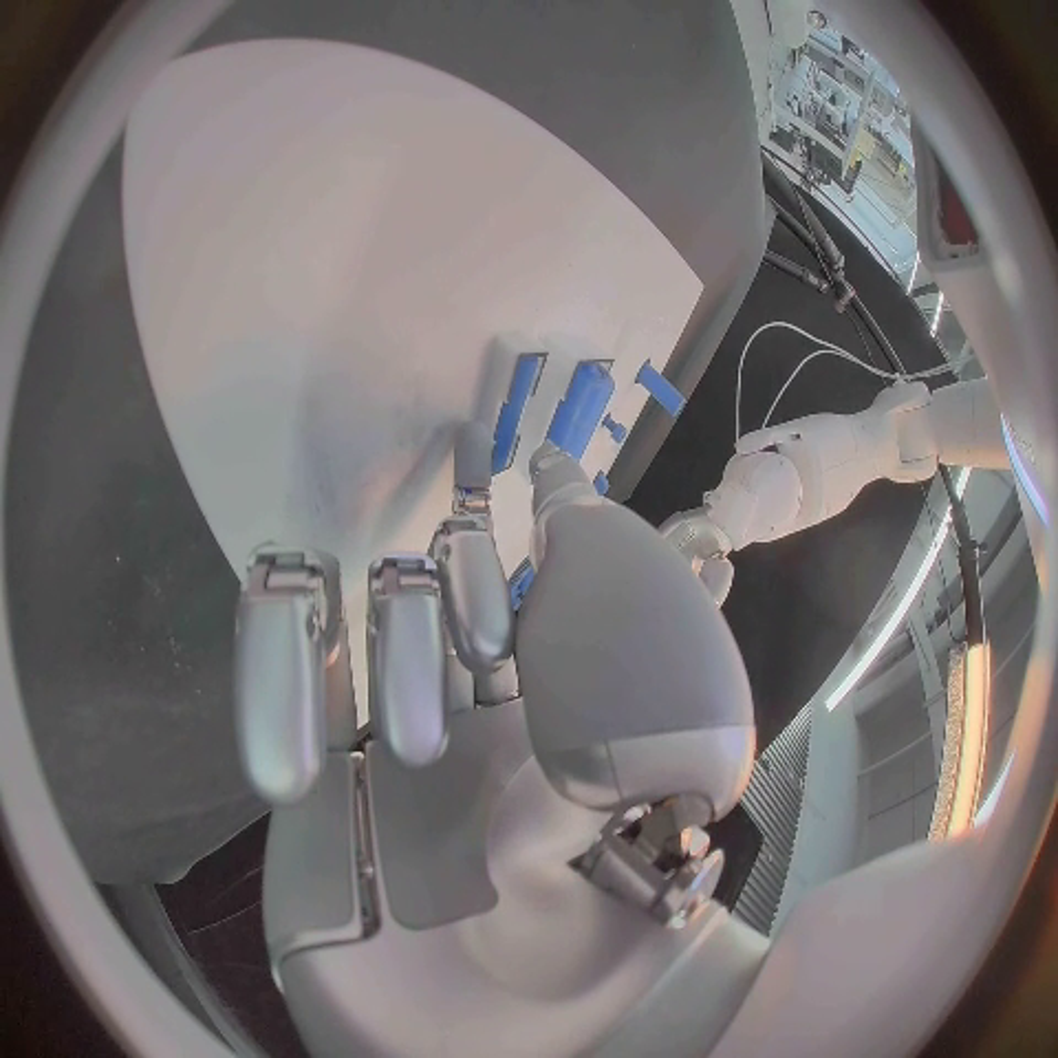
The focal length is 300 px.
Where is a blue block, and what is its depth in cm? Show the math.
Pixel: (578, 413)
Endpoints: (563, 399), (601, 418)
Span in the image = √((601 − 563)² + (418 − 399)²) = 42 px
Actual span ≈ 2.1 cm
Distance = focal length × actual span ÷ span in the image = 300 × 2.1 ÷ 42 = 15.0 cm
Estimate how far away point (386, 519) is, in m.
0.127
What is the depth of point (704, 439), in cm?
61.2
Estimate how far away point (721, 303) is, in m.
0.339
